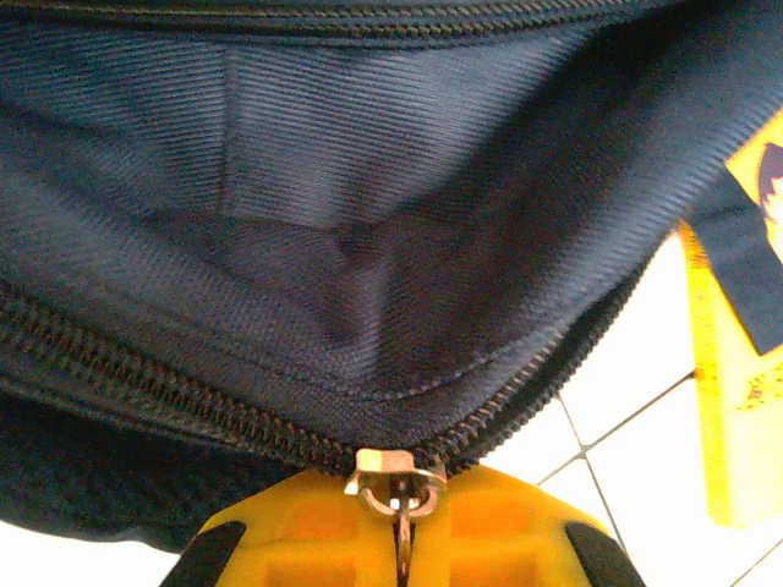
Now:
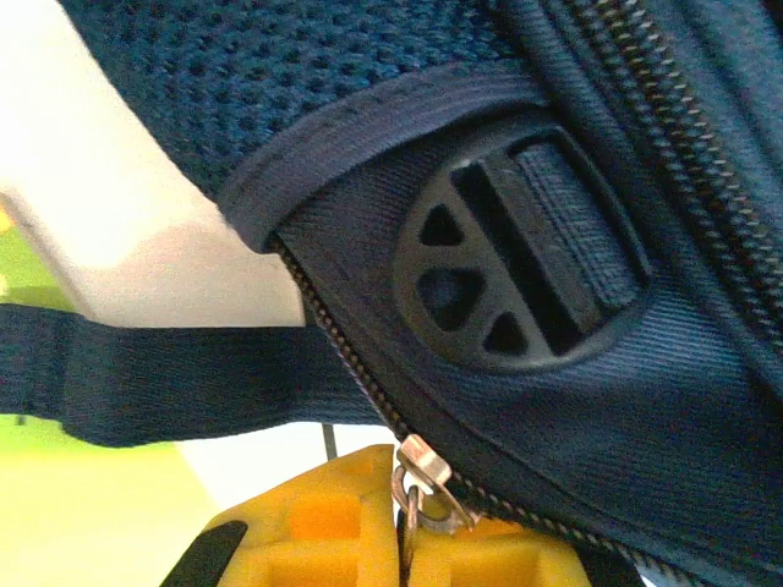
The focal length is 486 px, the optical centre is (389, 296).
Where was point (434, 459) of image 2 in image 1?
moved
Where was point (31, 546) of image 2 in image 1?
out of view
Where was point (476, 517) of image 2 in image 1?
on the gripper
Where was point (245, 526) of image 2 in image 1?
on the gripper
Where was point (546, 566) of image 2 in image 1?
on the gripper
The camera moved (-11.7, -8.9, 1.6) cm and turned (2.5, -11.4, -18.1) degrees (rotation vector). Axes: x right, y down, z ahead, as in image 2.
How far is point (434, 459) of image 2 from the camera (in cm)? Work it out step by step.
In image 1: it moved, so can't triangulate
Depth ≈ 6.8 cm
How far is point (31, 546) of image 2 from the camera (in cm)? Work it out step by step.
In image 1: out of view, so can't triangulate
Depth ≈ 11.9 cm
